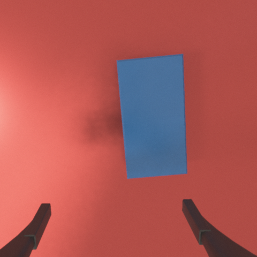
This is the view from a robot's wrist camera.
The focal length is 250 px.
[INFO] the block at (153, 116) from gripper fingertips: 7.4 centimeters
